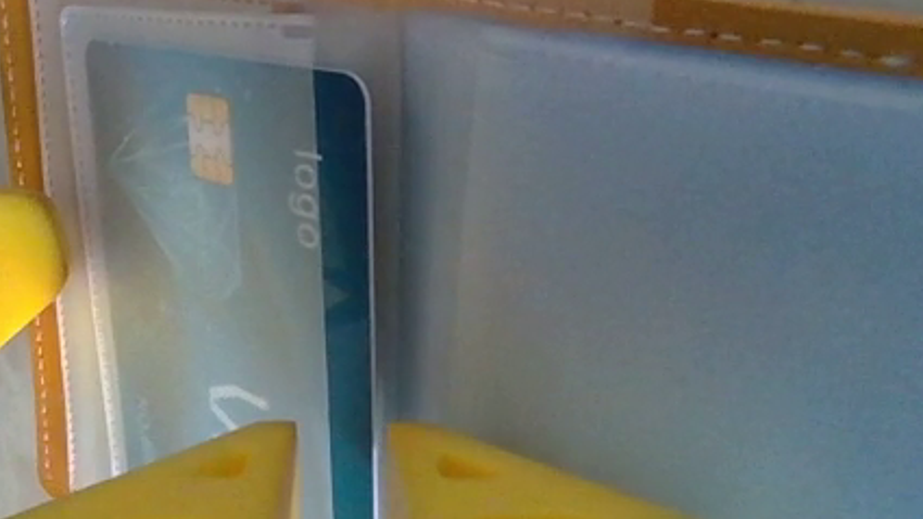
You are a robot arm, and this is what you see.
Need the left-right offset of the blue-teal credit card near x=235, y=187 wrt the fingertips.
14 mm left
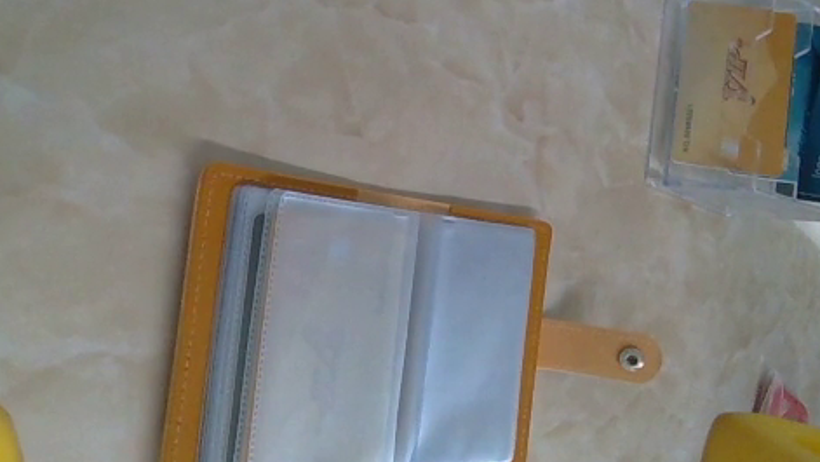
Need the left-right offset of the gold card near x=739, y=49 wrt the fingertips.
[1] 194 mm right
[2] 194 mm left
[1]
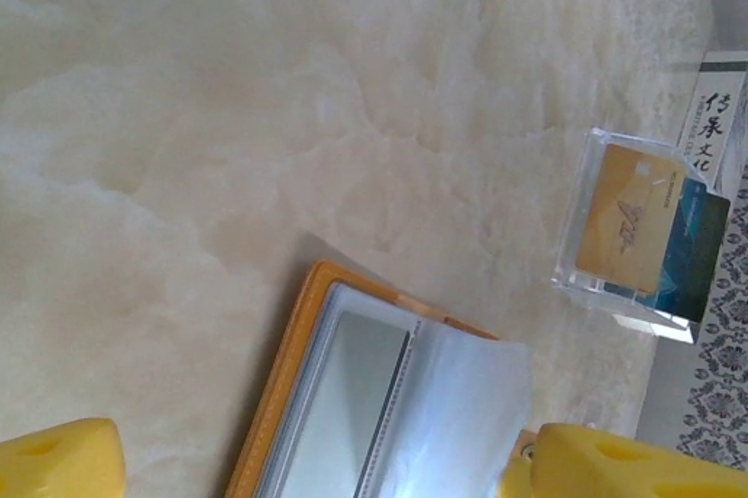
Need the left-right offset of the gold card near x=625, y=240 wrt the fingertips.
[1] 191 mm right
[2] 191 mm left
[1]
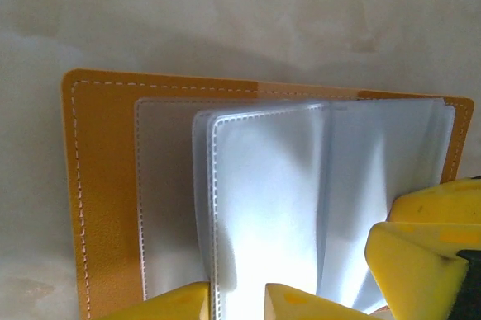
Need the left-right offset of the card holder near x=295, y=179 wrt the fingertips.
19 mm right
